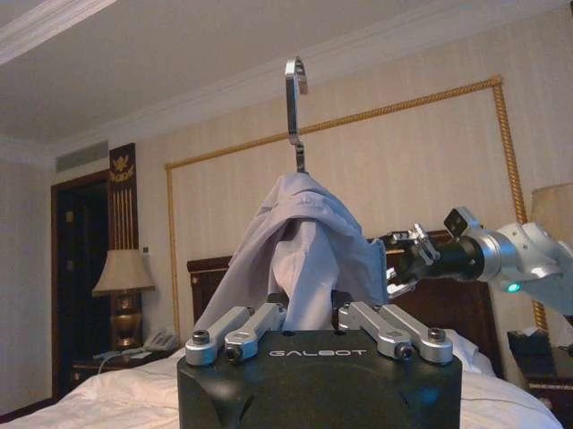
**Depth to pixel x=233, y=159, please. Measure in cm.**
261 cm.

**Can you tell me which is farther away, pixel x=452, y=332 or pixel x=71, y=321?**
Pixel x=71, y=321.

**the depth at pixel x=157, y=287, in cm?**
281 cm.

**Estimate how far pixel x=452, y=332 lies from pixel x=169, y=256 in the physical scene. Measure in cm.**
205 cm.

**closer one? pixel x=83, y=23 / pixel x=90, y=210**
Pixel x=83, y=23.

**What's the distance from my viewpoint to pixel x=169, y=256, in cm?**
278 cm.

